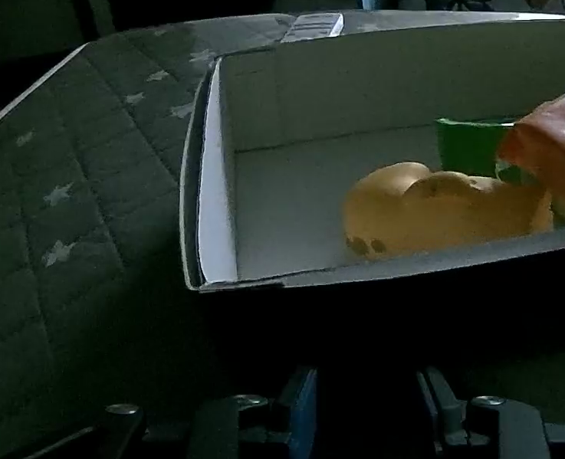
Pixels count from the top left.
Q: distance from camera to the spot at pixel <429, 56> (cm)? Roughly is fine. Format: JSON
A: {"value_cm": 32}
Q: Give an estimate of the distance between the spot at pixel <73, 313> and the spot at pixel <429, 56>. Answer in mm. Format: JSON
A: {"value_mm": 248}
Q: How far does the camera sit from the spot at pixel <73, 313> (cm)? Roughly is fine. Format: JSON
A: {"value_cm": 29}
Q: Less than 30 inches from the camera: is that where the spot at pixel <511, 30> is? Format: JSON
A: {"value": true}
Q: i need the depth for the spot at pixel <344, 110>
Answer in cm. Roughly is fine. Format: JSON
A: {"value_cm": 34}
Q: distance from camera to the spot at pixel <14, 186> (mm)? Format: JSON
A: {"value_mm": 414}
